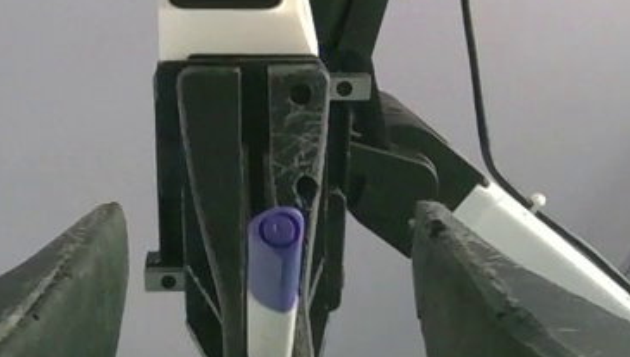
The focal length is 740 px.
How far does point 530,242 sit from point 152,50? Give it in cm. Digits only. 44.3
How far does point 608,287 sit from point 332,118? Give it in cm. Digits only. 22.8
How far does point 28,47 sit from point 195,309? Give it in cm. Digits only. 52.1
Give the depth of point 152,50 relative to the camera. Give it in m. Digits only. 0.709
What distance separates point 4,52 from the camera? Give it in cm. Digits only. 70.8
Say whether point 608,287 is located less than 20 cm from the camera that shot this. no
